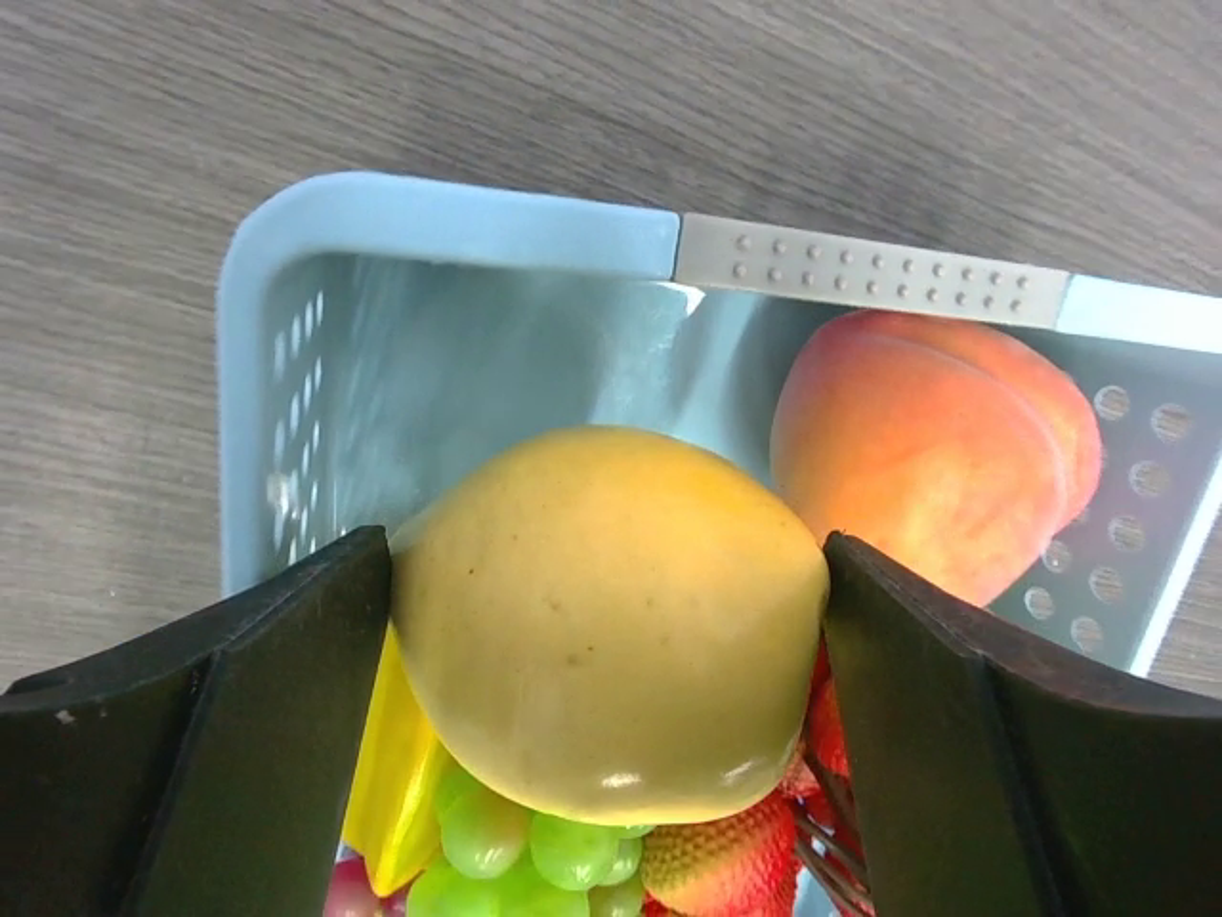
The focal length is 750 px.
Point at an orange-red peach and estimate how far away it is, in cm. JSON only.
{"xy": [930, 440], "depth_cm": 16.4}
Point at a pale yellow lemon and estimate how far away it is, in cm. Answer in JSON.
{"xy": [608, 597], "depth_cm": 11.4}
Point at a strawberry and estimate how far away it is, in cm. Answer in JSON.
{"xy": [728, 868], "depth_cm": 17.3}
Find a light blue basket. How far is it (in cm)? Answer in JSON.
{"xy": [413, 323], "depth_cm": 19.0}
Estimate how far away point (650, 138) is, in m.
0.189
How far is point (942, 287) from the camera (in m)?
0.131
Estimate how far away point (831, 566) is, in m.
0.135
